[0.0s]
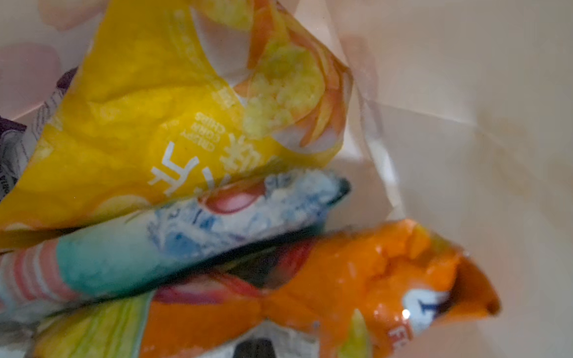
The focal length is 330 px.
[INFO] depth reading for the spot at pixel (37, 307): 103 mm
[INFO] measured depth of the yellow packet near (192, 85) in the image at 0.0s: 111 mm
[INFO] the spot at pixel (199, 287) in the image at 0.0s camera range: 110 mm
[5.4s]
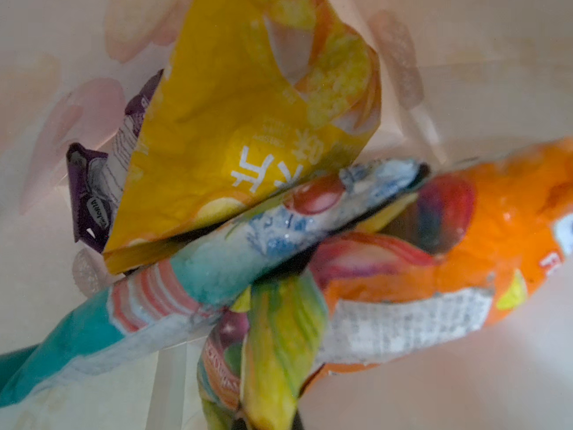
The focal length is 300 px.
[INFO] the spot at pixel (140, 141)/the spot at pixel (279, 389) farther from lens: the spot at pixel (140, 141)
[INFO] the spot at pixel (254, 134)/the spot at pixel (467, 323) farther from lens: the spot at pixel (254, 134)
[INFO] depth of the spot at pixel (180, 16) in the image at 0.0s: 100 mm
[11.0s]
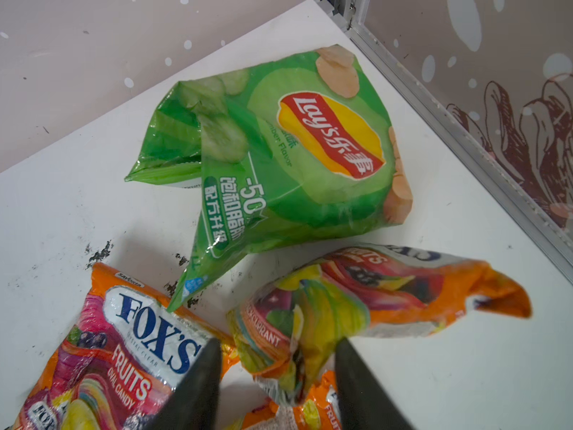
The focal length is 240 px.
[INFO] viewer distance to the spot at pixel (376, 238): 215 mm
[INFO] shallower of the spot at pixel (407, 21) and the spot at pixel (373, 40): the spot at pixel (407, 21)
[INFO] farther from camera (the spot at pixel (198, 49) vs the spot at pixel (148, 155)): the spot at pixel (198, 49)
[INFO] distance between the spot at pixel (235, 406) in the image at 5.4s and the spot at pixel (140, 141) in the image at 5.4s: 87 mm
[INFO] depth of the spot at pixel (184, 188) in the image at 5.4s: 101 mm
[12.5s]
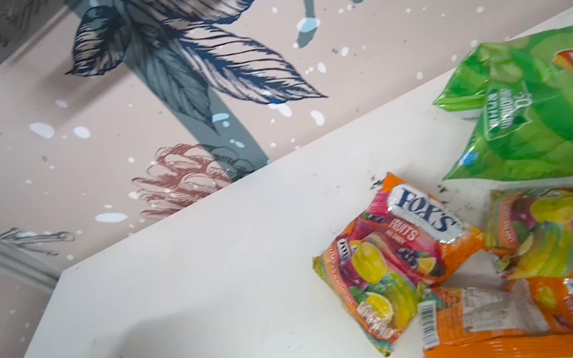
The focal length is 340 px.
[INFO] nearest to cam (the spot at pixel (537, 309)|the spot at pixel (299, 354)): the spot at pixel (537, 309)
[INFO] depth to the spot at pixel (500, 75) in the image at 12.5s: 291 mm
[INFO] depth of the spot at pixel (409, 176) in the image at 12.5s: 413 mm
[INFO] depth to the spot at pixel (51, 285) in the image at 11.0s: 214 mm
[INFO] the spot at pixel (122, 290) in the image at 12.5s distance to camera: 628 mm
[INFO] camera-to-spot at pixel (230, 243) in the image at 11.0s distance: 132 mm
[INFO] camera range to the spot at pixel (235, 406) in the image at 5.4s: 93 mm
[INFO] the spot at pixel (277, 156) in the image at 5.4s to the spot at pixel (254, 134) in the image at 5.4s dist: 10 mm
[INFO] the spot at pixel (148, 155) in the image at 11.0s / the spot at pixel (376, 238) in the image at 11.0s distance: 186 mm
